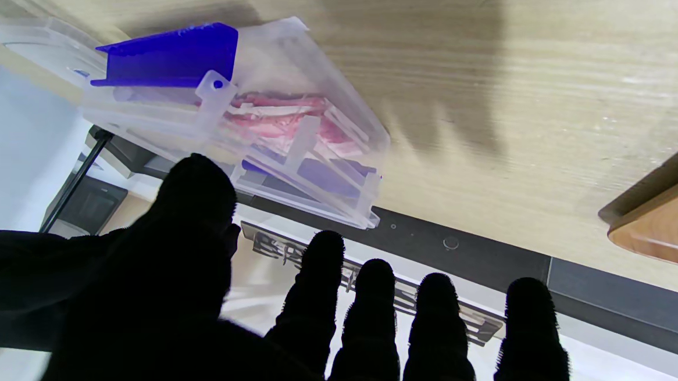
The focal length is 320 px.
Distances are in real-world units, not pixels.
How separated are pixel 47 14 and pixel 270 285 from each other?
445 millimetres

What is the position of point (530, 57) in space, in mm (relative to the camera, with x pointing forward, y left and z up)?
(111, -66, 46)

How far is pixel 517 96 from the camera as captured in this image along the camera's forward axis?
0.432ft

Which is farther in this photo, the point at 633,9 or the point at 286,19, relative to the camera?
the point at 286,19

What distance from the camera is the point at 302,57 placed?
0.150 meters

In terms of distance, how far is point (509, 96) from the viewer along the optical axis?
0.134 meters

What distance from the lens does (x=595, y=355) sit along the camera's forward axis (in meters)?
0.375

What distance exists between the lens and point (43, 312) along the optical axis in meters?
0.154

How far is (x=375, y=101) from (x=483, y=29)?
3.03 inches

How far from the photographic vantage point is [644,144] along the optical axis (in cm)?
12.9

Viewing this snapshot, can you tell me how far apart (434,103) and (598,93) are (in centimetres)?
6.4

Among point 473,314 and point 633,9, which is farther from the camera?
point 473,314

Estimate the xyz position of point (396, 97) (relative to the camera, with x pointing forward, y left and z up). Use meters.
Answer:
(0.167, -0.030, 0.049)

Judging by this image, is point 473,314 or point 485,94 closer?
point 485,94

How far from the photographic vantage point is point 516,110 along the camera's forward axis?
140 millimetres

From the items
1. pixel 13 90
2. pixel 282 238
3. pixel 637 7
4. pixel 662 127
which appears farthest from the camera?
pixel 13 90

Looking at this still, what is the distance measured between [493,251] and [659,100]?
38.8 cm

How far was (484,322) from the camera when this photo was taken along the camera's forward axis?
0.417 m

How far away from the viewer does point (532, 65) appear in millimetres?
114

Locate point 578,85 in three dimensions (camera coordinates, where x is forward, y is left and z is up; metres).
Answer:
(0.114, -0.086, 0.038)

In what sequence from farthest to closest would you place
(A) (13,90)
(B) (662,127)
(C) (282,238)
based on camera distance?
1. (A) (13,90)
2. (C) (282,238)
3. (B) (662,127)

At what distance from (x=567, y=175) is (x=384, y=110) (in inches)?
4.24

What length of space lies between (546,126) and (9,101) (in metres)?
1.144
